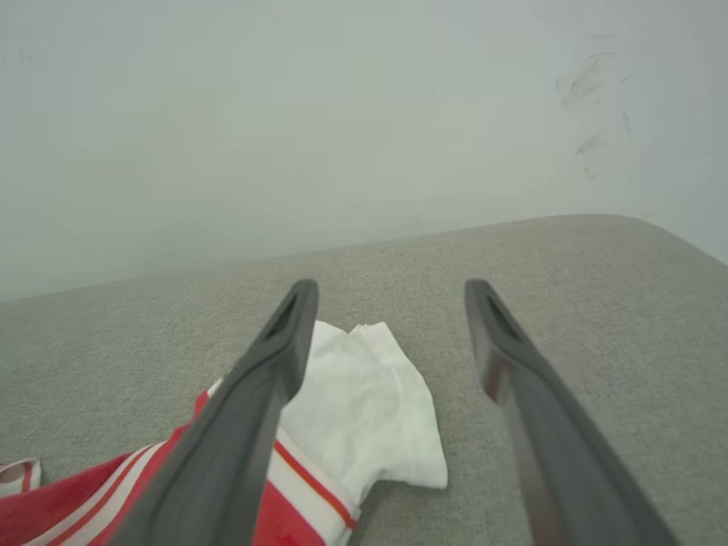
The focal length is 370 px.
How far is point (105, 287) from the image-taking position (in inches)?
17.10

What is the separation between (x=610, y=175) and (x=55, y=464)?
70.5 centimetres

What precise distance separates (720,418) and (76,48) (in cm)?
72.3

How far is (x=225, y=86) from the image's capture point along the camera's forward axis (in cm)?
49.2

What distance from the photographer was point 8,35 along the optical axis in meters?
0.462

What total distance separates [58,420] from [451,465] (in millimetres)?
248

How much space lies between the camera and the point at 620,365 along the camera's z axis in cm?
20.9

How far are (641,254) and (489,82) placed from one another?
0.311 m

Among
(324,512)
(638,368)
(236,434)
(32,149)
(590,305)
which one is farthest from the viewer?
(32,149)

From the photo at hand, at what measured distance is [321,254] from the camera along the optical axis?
0.399m

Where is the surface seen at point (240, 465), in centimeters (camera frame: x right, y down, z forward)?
(-2.1, 3.2, 6.3)

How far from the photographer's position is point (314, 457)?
0.171 meters

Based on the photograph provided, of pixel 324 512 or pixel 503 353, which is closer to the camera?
pixel 503 353

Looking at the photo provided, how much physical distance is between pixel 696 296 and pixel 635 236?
10.7 centimetres

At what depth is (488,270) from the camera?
1.036 feet

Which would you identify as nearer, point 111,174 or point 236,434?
point 236,434

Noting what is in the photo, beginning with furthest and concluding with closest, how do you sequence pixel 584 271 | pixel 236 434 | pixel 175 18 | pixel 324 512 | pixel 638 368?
pixel 175 18
pixel 584 271
pixel 638 368
pixel 324 512
pixel 236 434

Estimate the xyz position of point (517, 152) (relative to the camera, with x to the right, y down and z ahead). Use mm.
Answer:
(228, -180, 532)

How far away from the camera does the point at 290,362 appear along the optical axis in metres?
0.083

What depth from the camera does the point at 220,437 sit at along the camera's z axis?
6.5cm

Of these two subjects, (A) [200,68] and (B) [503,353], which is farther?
(A) [200,68]

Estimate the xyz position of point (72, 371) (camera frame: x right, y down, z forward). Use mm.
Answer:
(-218, 74, 282)

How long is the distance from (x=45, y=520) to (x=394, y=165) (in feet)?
1.649
